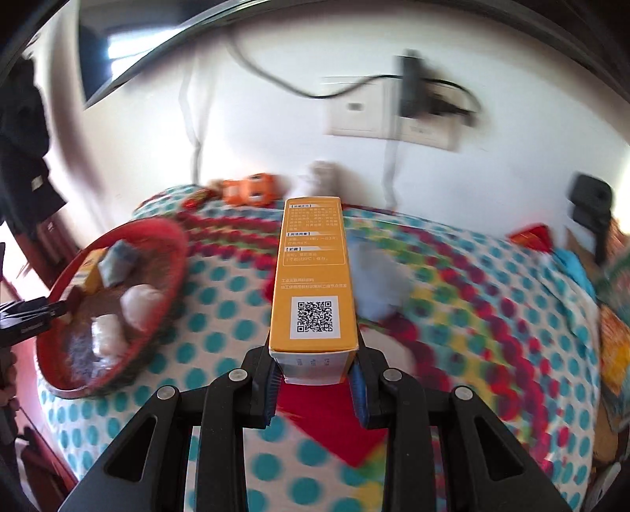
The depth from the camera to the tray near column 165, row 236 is 35 centimetres.
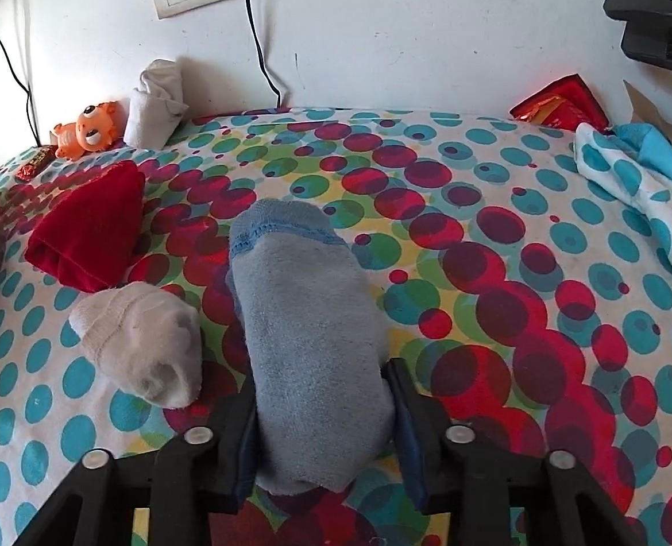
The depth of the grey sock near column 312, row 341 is 10 centimetres.
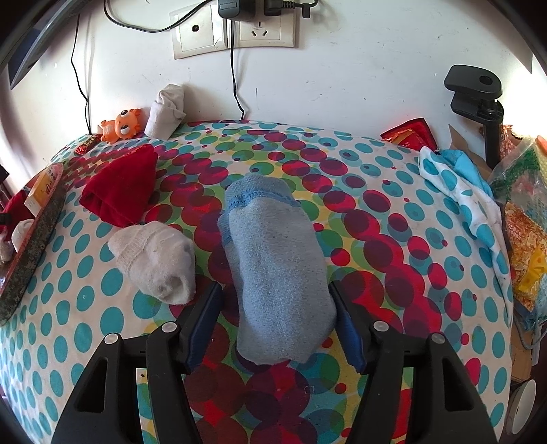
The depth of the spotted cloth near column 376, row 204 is 17 centimetres.
